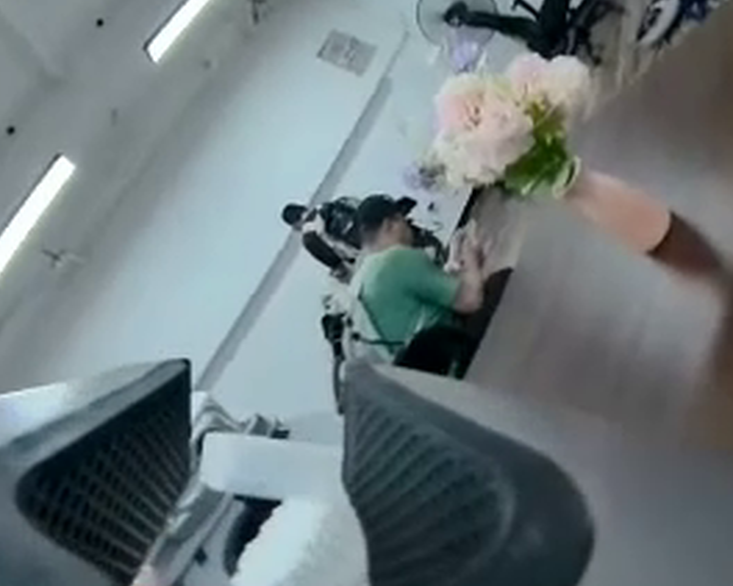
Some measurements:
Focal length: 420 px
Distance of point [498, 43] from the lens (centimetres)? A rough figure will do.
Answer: Somewhere near 350 centimetres.
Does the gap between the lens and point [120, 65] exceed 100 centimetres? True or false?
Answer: True.
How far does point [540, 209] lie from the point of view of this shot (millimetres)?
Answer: Estimated at 789 millimetres.
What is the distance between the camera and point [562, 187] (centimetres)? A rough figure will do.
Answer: It's roughly 42 centimetres from the lens.
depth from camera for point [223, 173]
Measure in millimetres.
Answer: Around 3529 millimetres.
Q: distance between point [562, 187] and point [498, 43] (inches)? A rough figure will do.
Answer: 154 inches
